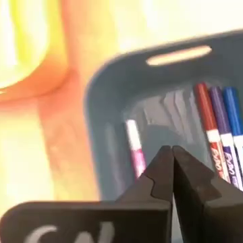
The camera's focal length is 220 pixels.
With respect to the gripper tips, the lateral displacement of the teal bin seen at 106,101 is 1.6 inches left.
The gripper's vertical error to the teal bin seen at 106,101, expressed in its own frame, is 0.4 inches up.
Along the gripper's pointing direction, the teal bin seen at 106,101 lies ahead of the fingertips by 2.5 inches.
